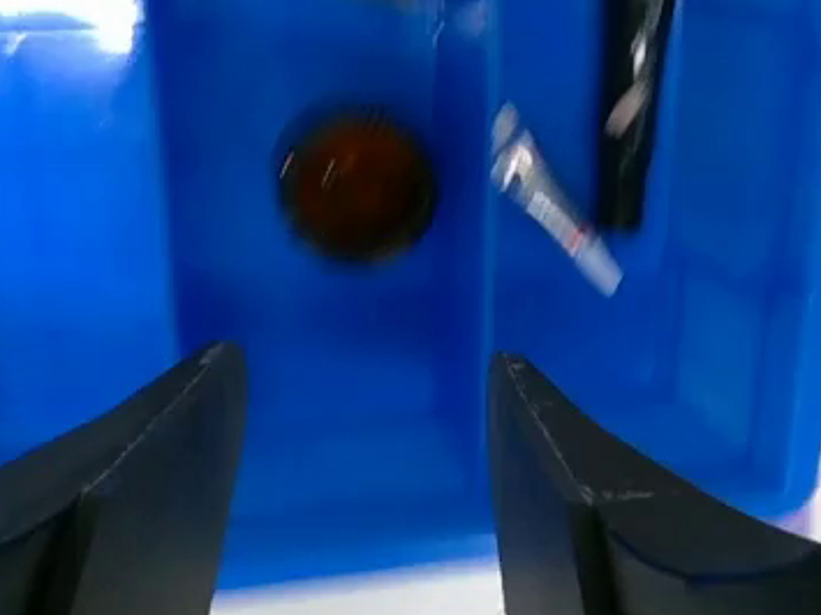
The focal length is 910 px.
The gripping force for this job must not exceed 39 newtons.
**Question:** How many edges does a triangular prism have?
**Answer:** A triangular prism has nine edges.

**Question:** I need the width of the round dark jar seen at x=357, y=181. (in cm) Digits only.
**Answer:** 4.4

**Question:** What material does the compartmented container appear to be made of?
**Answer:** It appears to be made of plastic.

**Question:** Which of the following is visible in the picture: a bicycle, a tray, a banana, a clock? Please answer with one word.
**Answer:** Tray

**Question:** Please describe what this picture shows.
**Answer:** The picture shows a blurry view from above of a blue divided tray holding a round dark object, a small pale tube-like object and a long black object, with two dark gripper fingers in the foreground.

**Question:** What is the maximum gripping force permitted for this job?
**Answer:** 39 newtons

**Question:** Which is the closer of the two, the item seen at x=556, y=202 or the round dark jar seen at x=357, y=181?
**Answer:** round dark jar

